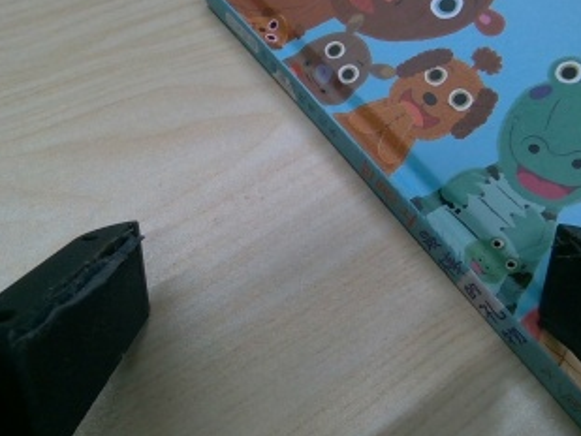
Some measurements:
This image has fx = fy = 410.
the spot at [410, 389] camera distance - 0.097 meters
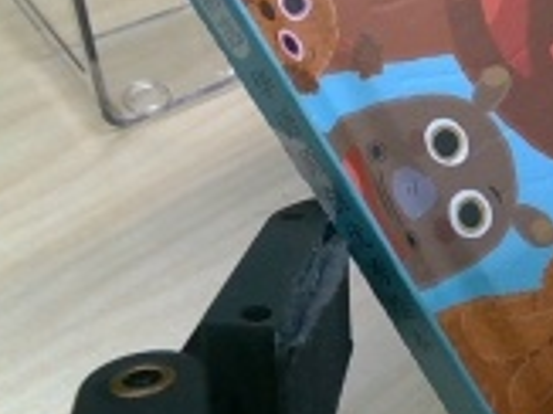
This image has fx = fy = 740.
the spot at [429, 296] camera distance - 0.084 meters
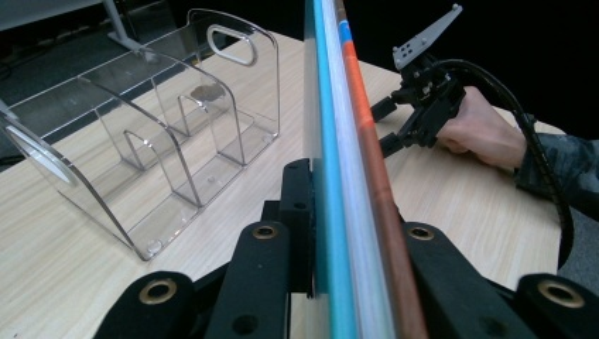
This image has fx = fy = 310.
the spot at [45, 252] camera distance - 0.315 meters
